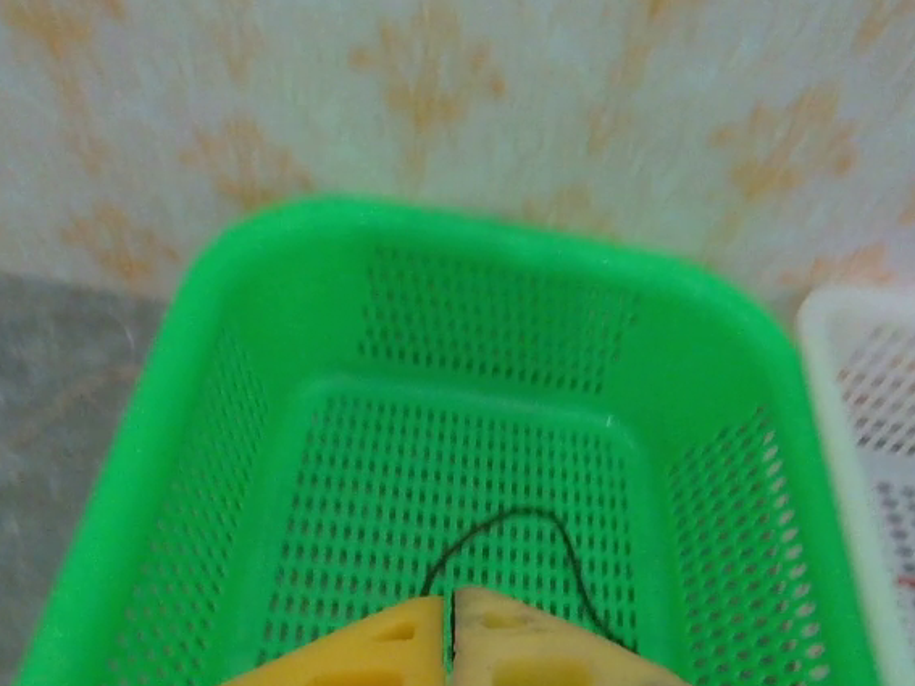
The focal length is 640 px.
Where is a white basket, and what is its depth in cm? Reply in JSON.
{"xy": [888, 355], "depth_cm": 31.7}
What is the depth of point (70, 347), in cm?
32.6
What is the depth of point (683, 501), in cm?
31.2
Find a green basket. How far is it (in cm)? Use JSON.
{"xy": [371, 378], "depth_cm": 33.8}
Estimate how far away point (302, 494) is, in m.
0.300
